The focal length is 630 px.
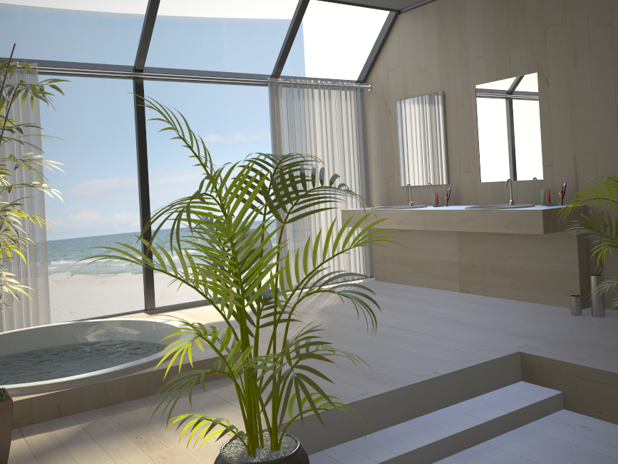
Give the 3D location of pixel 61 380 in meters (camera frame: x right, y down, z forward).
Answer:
(-1.20, 0.71, 3.16)

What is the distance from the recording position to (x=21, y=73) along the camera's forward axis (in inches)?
191

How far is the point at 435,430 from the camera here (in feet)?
10.2

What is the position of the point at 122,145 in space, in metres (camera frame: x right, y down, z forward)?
(-4.56, -2.12, 15.43)

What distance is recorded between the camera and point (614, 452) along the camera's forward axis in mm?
2947

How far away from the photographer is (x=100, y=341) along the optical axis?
457 centimetres

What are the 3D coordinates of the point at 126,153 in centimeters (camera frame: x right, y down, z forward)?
(-446, -194, 1547)

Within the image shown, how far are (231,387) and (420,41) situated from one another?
4025 mm

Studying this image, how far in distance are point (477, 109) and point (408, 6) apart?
1.37m

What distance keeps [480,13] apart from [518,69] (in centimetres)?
66

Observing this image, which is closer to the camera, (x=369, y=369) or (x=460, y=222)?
(x=369, y=369)

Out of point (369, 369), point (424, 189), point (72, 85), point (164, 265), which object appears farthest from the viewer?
point (72, 85)

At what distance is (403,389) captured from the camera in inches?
127

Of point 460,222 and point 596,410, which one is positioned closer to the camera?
point 596,410

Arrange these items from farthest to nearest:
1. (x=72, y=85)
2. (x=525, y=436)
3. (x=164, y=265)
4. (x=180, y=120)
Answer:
1. (x=180, y=120)
2. (x=72, y=85)
3. (x=525, y=436)
4. (x=164, y=265)

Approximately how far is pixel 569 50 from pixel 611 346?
2296 mm

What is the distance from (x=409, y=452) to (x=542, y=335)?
1.61 m

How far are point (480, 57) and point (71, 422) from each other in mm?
4276

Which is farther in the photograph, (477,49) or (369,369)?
(477,49)

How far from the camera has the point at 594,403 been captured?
335 cm

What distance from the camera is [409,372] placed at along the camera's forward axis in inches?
136

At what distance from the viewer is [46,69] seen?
491 centimetres

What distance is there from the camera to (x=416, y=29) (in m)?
6.04
